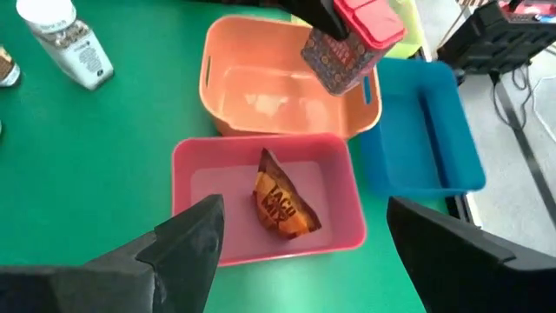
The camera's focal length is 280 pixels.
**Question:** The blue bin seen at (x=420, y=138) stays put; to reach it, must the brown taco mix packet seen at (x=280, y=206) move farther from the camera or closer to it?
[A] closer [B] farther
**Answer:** [B] farther

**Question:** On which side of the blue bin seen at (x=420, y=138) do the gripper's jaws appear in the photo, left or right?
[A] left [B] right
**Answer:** [A] left

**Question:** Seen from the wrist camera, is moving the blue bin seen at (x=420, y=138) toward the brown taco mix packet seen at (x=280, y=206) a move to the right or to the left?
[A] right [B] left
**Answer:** [B] left

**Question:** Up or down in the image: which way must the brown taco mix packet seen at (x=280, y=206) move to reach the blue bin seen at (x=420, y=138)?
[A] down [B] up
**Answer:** [B] up

